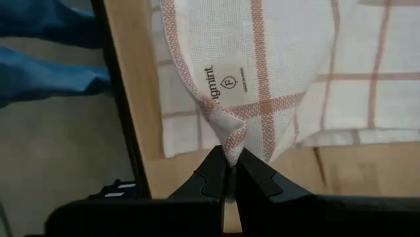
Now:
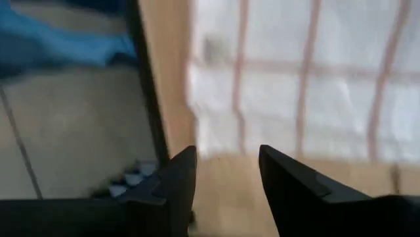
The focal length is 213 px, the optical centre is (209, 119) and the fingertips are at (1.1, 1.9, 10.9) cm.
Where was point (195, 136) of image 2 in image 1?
[163, 142]
